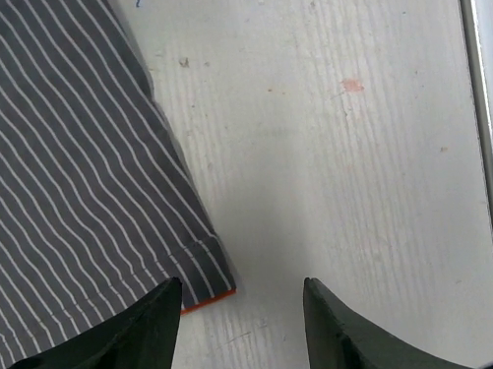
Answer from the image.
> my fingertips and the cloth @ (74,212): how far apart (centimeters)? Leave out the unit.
8.6
